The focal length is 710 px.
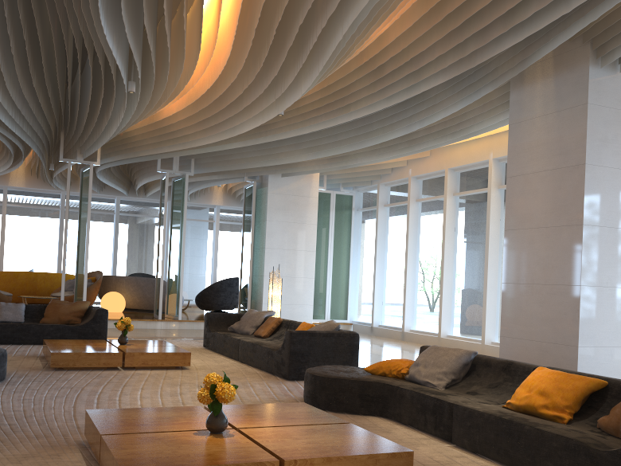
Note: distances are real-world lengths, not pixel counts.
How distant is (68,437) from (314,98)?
22.4 ft

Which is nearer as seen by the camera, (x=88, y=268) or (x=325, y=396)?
(x=325, y=396)

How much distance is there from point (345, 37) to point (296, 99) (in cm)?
211

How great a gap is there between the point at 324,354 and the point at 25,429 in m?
3.83

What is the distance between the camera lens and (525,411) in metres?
4.80

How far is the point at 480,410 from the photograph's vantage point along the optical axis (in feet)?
15.7

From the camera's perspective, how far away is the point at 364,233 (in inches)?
682

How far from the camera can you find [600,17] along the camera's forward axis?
6885 millimetres

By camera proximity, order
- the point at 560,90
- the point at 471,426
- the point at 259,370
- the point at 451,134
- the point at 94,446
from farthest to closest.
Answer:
the point at 451,134 > the point at 259,370 > the point at 560,90 > the point at 471,426 > the point at 94,446

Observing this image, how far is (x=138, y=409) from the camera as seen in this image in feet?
15.8

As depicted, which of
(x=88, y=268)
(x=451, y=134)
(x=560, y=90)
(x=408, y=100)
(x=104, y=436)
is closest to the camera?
(x=104, y=436)

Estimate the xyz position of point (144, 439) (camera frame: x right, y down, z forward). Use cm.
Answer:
(-94, 116, 396)

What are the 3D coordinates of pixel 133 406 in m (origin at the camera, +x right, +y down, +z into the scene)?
(-1.53, 1.50, 6.08)

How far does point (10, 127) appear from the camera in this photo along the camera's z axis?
479 inches

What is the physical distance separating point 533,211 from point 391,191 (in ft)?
27.7

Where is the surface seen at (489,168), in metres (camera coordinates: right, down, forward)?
(3.20, -1.15, 12.60)

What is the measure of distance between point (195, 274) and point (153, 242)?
1694 mm

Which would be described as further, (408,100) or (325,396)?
(408,100)

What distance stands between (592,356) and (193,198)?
55.9ft

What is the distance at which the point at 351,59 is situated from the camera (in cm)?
931

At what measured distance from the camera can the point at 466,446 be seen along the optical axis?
191 inches

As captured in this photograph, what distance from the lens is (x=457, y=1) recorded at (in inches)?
267

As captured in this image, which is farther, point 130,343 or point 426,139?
point 426,139
